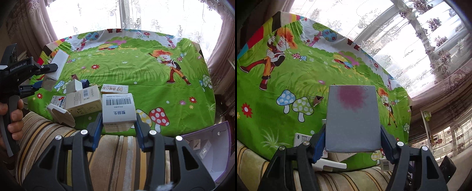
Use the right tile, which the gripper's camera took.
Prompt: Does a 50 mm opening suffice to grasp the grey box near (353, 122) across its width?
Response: no

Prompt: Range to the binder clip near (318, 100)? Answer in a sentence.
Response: Measured from the camera, the binder clip near (318, 100) is 210 mm away.

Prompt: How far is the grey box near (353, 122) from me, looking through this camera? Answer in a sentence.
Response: In camera coordinates, the grey box near (353, 122) has a depth of 104 mm.

